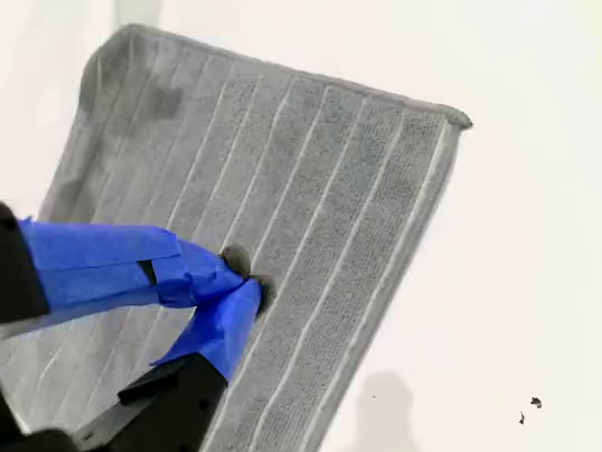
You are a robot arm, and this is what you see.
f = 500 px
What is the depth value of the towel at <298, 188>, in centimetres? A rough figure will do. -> 25
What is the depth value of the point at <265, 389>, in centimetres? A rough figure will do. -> 25
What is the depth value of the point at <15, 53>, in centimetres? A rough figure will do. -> 44
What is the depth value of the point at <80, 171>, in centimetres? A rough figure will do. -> 36
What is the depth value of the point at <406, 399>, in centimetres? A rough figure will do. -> 21
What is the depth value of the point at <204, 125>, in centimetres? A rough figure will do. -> 29
